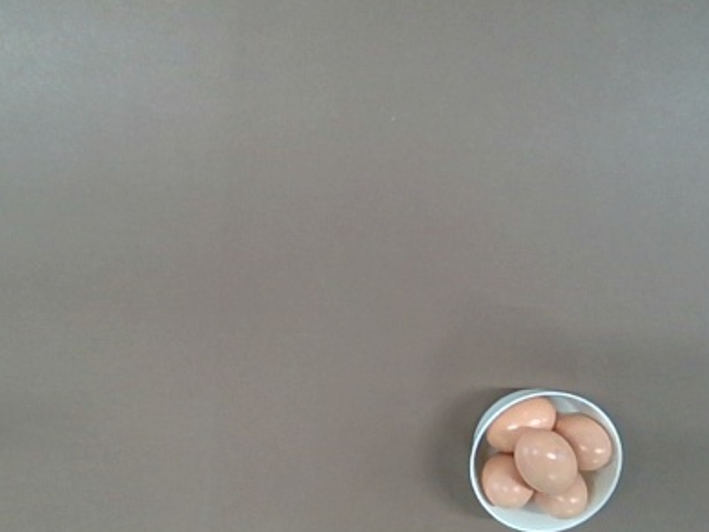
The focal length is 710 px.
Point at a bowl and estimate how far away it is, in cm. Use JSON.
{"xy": [525, 518], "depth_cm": 56.6}
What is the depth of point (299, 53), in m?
0.533
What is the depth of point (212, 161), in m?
0.551
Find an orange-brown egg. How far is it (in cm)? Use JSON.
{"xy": [582, 430], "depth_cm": 55.8}
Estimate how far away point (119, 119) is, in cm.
54.5
